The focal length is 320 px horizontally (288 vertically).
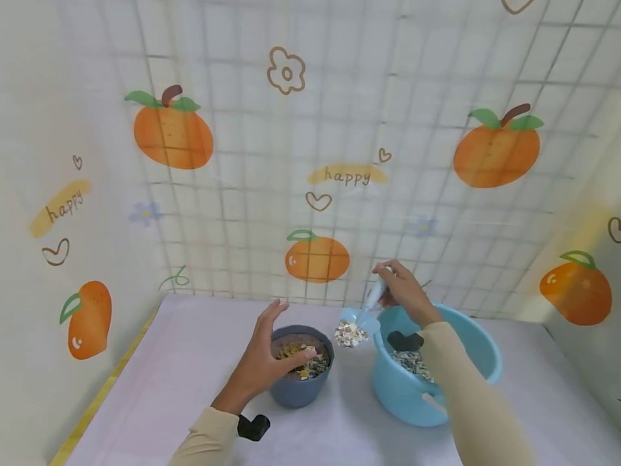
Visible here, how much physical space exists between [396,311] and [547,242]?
0.39m

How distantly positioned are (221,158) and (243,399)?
0.47m

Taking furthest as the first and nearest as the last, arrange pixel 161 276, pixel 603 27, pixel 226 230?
pixel 161 276
pixel 226 230
pixel 603 27

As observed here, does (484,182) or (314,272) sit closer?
(484,182)

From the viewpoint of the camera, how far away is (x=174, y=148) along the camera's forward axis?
2.102 feet

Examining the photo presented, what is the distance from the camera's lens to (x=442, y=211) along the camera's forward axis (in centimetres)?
67.6

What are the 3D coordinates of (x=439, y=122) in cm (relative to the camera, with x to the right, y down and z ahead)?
(22.7, -21.5, 56.4)

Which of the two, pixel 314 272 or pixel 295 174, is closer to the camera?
pixel 295 174

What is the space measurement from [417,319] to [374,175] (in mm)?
309

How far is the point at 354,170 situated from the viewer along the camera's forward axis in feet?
2.07

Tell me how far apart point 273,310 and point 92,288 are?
0.36 metres

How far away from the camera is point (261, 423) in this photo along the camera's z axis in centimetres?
47.9

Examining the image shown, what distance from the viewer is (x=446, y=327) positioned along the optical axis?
47.4 cm

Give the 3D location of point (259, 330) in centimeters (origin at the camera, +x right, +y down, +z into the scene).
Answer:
(-8.3, 17.7, 52.5)

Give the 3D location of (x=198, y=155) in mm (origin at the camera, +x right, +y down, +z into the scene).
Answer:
(-221, -171, 636)

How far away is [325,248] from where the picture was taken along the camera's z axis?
0.75 metres

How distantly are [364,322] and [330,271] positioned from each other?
0.830ft

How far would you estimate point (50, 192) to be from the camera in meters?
0.59

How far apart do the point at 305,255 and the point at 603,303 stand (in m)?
0.65

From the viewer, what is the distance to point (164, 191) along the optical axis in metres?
0.70

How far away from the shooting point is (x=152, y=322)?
0.80m

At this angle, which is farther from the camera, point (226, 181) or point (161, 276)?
point (161, 276)

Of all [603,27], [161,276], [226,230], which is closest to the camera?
[603,27]
